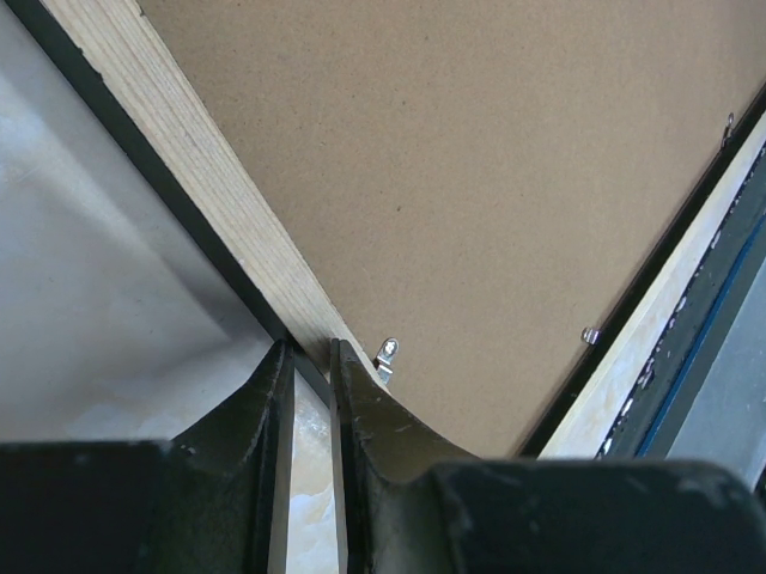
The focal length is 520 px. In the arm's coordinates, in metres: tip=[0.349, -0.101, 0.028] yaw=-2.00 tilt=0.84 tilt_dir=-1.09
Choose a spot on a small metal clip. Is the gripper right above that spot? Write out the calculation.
Small metal clip: at (389, 349)
Where the gripper would land: (311, 354)
Error right in the image ≈ 0.041 m
Error up in the image ≈ -0.011 m
Image right, in the arm's axes = (cos(yaw), sin(yaw)) = (cos(-2.00), sin(-2.00)) = (-0.416, -0.909)
Image up, in the arm's axes = (-sin(yaw), cos(yaw)) = (0.909, -0.416)
Move = error right × image right + error up × image up = 0.041 × (-0.416, -0.909) + (-0.011) × (0.909, -0.416) = (-0.027, -0.033) m
New position = tip + move = (0.349, -0.101) + (-0.027, -0.033) = (0.322, -0.134) m
Distance to move = √((-0.027)² + (-0.033)²) = 0.043 m
Lined up (within 0.02 m)? 0.043 ≥ 0.02, so no
